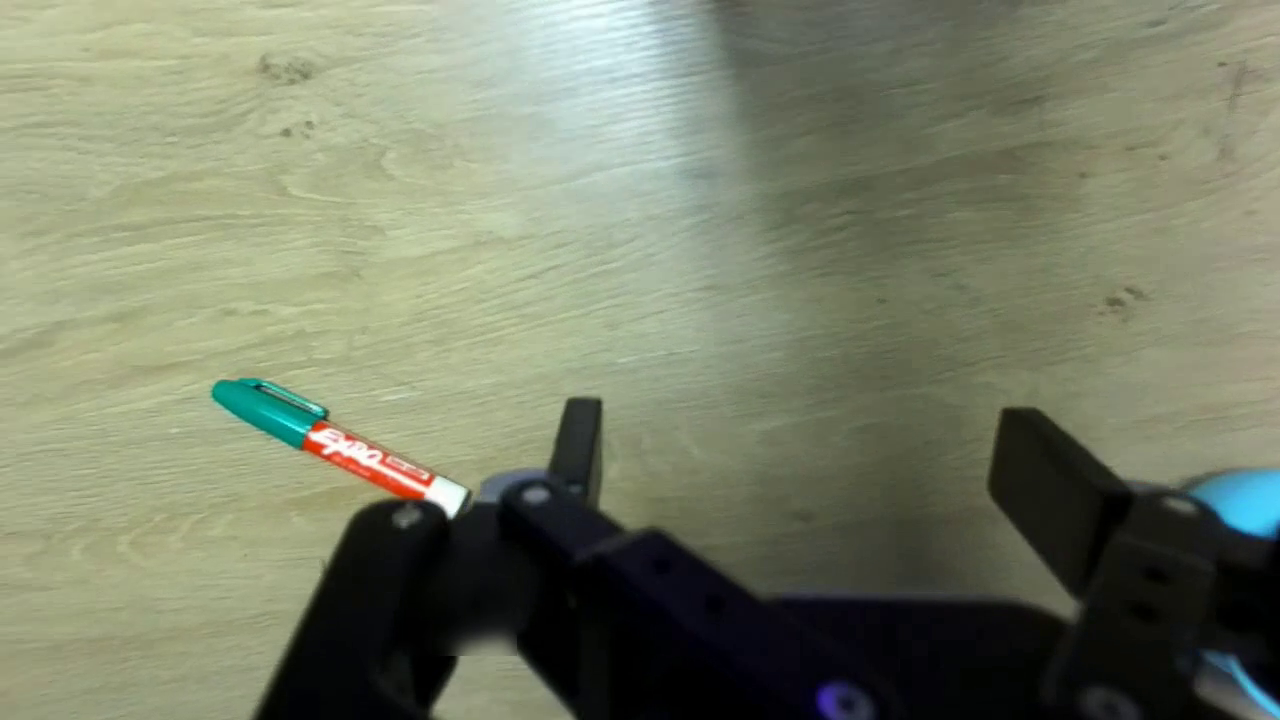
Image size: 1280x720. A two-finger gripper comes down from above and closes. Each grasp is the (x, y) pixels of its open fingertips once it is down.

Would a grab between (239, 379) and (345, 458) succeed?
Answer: No

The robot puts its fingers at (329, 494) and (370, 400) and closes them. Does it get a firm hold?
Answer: Yes

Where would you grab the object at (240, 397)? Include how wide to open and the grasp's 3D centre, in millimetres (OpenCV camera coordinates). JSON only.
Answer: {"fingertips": [[327, 473], [355, 412]], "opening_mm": 37, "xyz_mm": [-154, 41, 370]}

